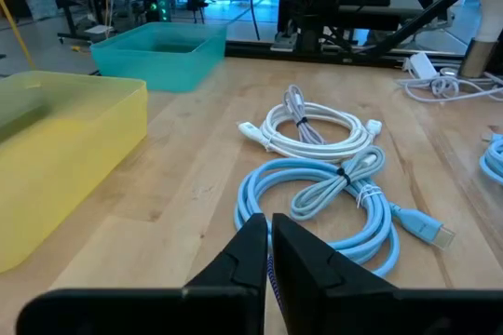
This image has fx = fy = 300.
- the yellow bin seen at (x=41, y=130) left/right from fingers (mm): left by 267
